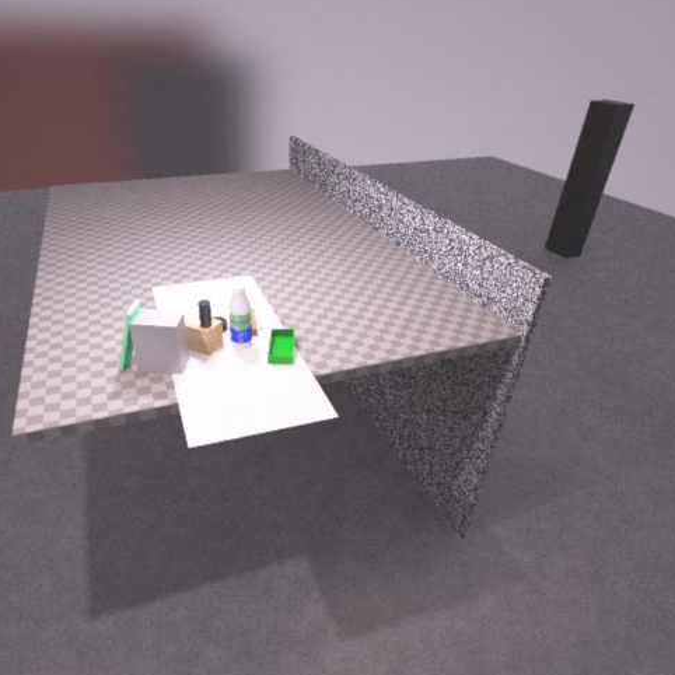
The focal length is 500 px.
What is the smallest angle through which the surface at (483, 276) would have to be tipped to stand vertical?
0°.
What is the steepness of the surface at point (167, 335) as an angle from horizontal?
90°.
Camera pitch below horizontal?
31°.
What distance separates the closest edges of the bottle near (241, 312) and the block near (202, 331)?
1.6 centimeters.
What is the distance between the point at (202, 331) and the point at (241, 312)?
9.3 centimeters.
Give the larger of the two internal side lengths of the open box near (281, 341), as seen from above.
11.1 centimeters.
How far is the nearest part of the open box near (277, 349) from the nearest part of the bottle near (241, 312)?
4.1 centimeters.
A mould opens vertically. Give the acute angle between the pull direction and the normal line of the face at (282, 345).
0°.
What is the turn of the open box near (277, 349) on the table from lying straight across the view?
88°.
